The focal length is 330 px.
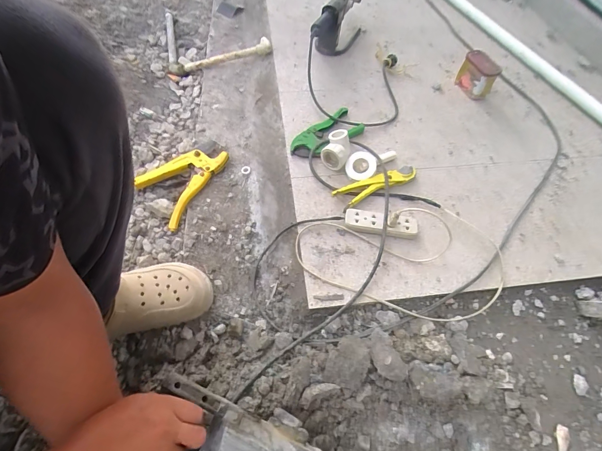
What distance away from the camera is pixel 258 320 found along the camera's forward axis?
0.595 metres

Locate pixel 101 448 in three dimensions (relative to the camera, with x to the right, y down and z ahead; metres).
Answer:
(-0.184, 0.206, 0.300)

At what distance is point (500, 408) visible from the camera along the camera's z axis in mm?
528

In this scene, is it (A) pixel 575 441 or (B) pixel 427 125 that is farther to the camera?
(B) pixel 427 125

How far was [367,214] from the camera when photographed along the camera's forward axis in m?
0.661

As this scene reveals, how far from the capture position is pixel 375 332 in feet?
1.837

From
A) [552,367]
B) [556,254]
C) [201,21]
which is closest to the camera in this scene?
[552,367]

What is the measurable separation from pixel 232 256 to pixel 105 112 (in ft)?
1.411

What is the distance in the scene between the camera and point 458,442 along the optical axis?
52.1 cm

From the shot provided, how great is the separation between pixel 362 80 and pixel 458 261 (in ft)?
1.819

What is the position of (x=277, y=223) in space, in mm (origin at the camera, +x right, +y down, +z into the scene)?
(-51, -4, 697)

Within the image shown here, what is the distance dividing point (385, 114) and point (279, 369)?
660 mm

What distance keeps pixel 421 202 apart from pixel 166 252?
21.38 inches

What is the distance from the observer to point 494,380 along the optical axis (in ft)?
1.755

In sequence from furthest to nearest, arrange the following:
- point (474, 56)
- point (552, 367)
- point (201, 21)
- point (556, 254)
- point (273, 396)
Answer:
point (201, 21)
point (474, 56)
point (556, 254)
point (552, 367)
point (273, 396)

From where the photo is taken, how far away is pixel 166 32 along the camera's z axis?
3.556 feet

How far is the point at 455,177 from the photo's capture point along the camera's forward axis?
740 mm

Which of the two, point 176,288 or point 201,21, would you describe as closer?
point 176,288

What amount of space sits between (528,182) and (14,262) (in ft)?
2.875

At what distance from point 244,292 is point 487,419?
462 mm

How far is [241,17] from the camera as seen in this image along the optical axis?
3.716ft

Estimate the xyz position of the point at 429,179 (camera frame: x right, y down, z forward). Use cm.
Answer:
(29.1, -10.3, 73.5)
